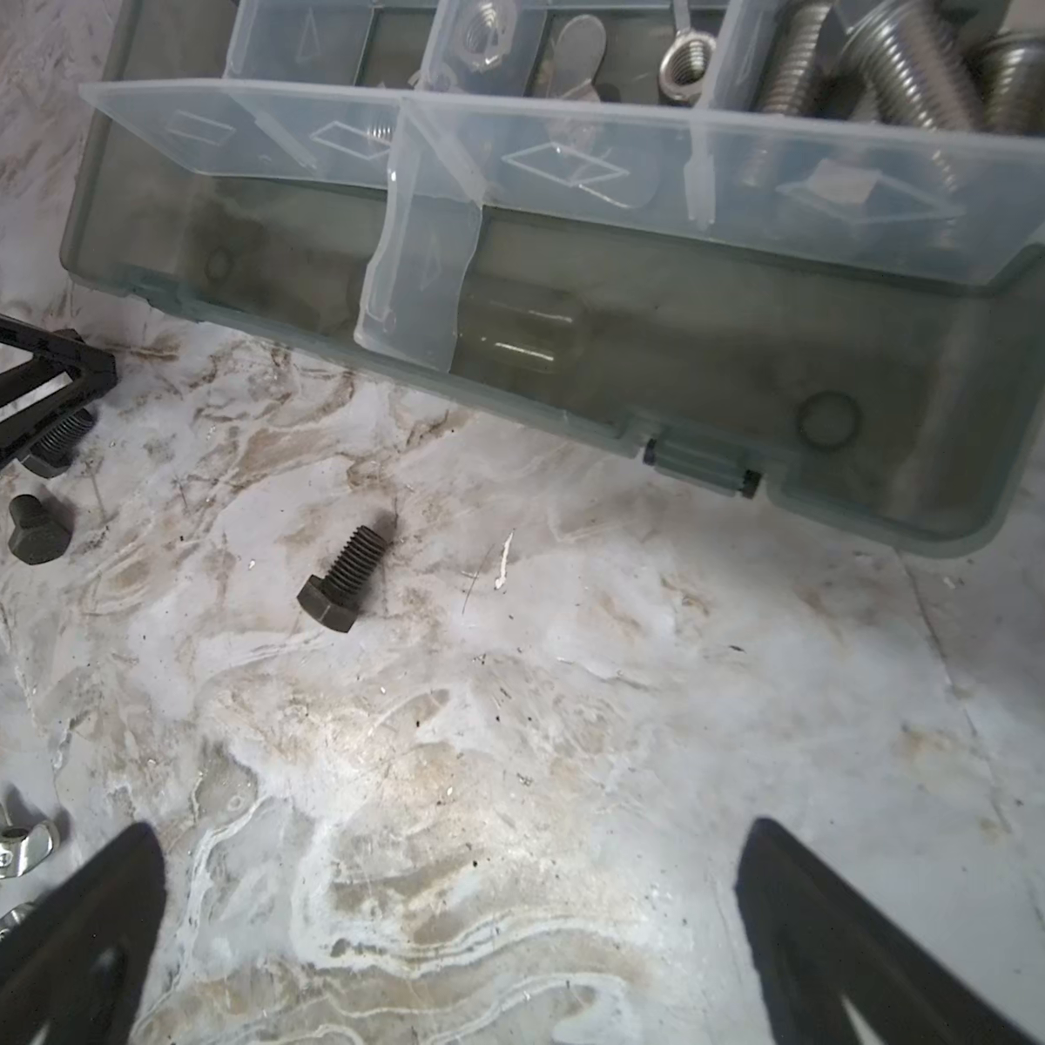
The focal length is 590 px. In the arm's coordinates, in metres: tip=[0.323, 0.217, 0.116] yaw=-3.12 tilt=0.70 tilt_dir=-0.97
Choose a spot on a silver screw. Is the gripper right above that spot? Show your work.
Silver screw: pixel (903, 56)
Where the gripper would land: (587, 725)
Gap right in the image ≈ 0.082 m
Gap up in the image ≈ 0.149 m
Image right, in the arm's axes = (cos(yaw), sin(yaw)) = (cos(-3.12), sin(-3.12)) = (-1.000, -0.022)
Image up, in the arm's axes = (-sin(yaw), cos(yaw)) = (0.022, -1.000)
Move = gap right · image right + gap up · image up = 0.082 · (-1.000, -0.022) + 0.149 · (0.022, -1.000) = (-0.079, -0.151) m
Target = tip + move = (0.323, 0.217) + (-0.079, -0.151) = (0.244, 0.066) m
Length of the move = √((-0.079)² + (-0.151)²) = 0.170 m
Lined up (within 0.02 m)? 0.170 ≥ 0.02, so no
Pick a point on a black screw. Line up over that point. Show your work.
Black screw: pixel (328, 596)
Where the gripper would land: (587, 725)
Gap right in the image ≈ -0.084 m
Gap up in the image ≈ 0.037 m
Image right, in the arm's axes = (cos(yaw), sin(yaw)) = (cos(-3.12), sin(-3.12)) = (-1.000, -0.022)
Image up, in the arm's axes = (-sin(yaw), cos(yaw)) = (0.022, -1.000)
Move = gap right · image right + gap up · image up = -0.084 · (-1.000, -0.022) + 0.037 · (0.022, -1.000) = (0.085, -0.035) m
Target = tip + move = (0.323, 0.217) + (0.085, -0.035) = (0.408, 0.182) m
Length of the move = √(0.085² + (-0.035)²) = 0.092 m
Lined up already (within 0.02 m)? 0.092 ≥ 0.02, so no
